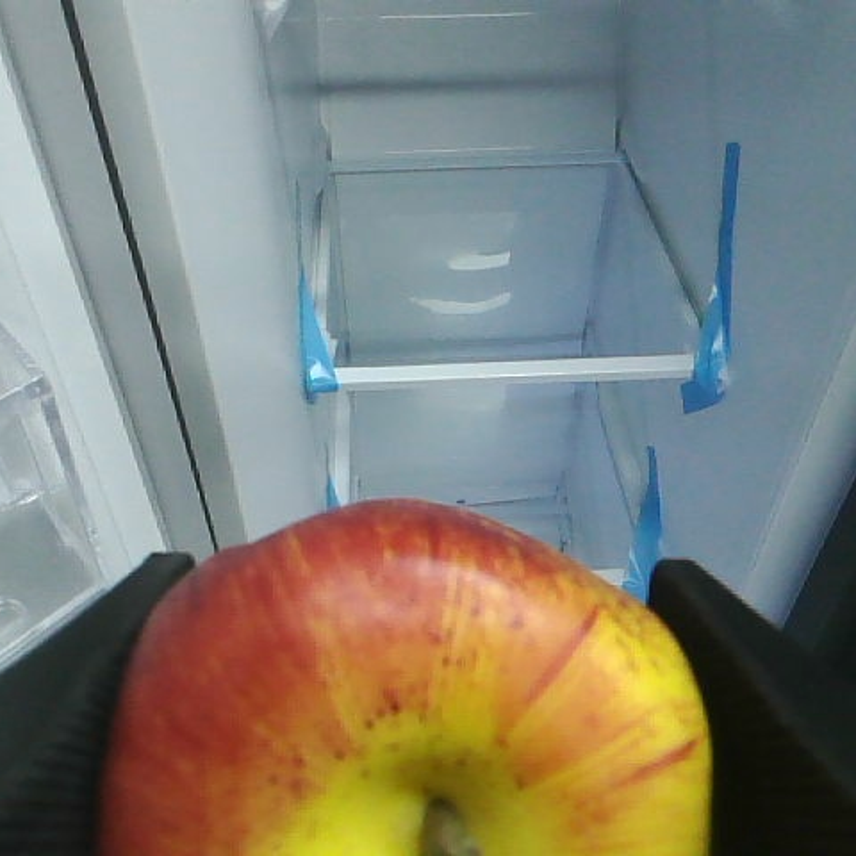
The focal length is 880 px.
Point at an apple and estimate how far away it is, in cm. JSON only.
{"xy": [412, 685], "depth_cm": 7.6}
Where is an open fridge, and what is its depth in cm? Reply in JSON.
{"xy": [482, 268], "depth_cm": 105.2}
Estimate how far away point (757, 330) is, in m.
0.63
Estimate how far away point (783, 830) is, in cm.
7.8
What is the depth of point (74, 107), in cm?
28.1
